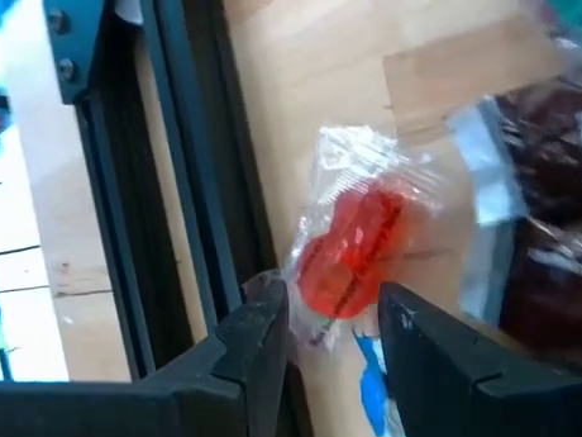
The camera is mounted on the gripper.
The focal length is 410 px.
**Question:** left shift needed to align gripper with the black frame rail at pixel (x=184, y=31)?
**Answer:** yes

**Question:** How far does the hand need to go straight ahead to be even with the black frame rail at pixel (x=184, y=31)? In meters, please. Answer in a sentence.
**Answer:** The approach-axis offset between the TCP and the black frame rail at pixel (x=184, y=31) is 0.047 m.

